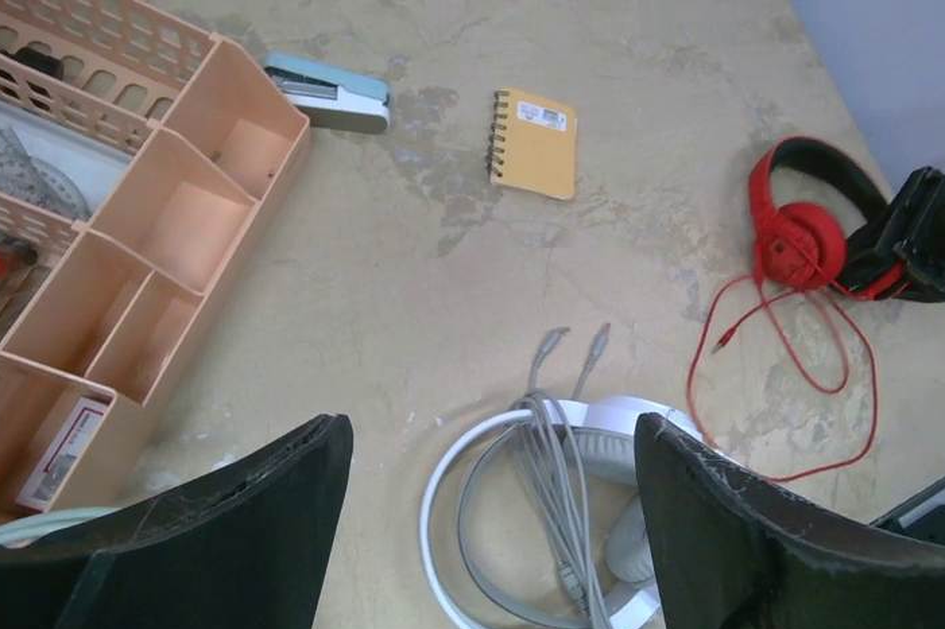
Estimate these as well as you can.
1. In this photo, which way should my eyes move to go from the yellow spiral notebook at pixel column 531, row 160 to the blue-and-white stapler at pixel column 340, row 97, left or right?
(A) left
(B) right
(A) left
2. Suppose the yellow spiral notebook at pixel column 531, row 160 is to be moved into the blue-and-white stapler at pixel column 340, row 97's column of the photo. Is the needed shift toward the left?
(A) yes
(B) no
(A) yes
